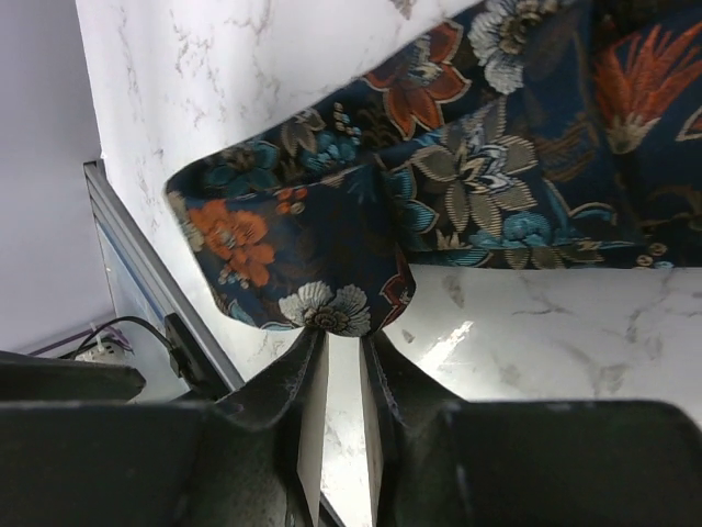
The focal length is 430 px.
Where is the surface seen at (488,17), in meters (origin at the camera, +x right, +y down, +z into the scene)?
(0.029, -0.051, 0.088)

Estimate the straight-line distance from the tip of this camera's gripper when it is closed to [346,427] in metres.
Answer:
0.103

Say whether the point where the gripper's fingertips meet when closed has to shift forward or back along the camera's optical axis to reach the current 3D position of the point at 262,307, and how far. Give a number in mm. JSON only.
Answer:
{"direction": "back", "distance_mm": 18}

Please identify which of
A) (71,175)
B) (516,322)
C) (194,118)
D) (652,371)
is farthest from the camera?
(71,175)

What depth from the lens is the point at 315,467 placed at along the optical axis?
92mm

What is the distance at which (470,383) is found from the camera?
0.480 ft

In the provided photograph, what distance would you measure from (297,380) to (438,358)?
0.078 metres

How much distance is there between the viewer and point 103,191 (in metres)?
0.455

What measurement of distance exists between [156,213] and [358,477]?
0.247m

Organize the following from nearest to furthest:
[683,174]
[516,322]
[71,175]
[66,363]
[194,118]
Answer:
[683,174] → [516,322] → [66,363] → [194,118] → [71,175]

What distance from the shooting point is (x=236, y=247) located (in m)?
0.127

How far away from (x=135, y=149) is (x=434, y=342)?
0.283 meters

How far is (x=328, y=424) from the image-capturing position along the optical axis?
0.798 feet

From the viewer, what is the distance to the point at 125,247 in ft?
1.516

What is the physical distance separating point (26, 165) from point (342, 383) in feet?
1.413

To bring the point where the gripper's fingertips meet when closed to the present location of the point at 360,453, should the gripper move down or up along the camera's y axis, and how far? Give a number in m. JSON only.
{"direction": "down", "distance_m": 0.080}

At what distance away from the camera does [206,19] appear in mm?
188

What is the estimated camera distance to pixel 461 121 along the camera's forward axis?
9.7 cm

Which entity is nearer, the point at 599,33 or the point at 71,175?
the point at 599,33

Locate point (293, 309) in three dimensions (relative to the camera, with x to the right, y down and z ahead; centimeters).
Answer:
(-1.6, 1.3, 12.2)

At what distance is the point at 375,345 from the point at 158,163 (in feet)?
0.819

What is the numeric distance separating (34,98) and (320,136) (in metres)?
0.396

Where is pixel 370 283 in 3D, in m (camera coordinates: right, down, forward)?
(0.006, 0.005, 0.119)

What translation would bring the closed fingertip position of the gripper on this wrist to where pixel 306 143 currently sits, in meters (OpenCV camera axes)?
(-0.013, -0.064, 0.003)

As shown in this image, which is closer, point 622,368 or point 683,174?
point 683,174

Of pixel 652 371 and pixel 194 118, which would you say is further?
pixel 194 118

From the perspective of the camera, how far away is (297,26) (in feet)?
0.483
